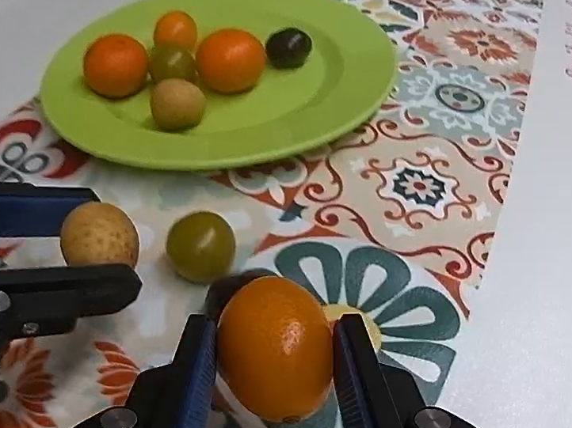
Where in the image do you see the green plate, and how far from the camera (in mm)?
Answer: (347, 84), 267 mm
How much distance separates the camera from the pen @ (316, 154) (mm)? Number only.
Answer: not in view
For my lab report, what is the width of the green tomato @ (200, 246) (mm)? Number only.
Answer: 27
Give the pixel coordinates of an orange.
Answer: (277, 346)
